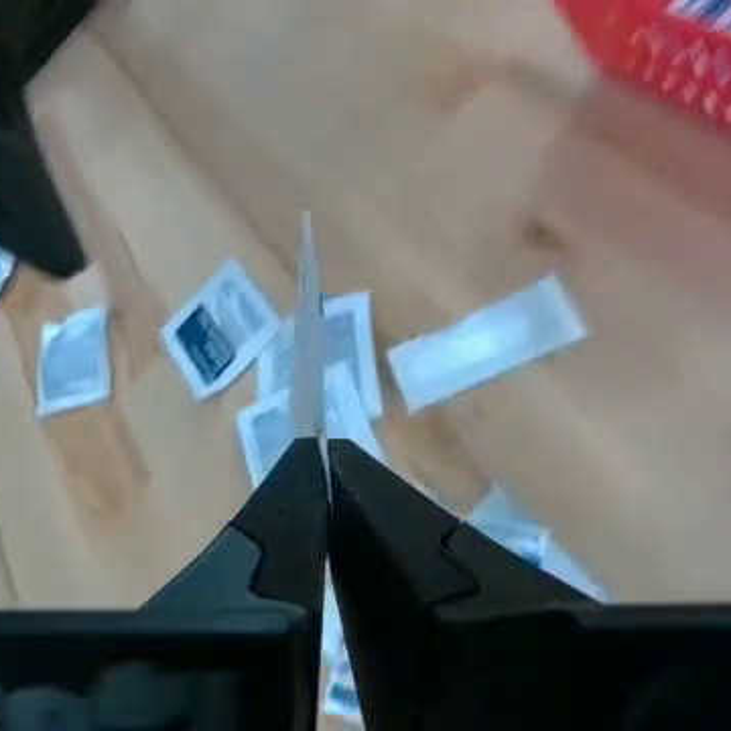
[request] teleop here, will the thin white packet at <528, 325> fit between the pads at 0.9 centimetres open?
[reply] No.
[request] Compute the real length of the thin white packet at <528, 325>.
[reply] ~61 millimetres.
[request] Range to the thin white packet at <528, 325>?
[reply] ~212 millimetres.
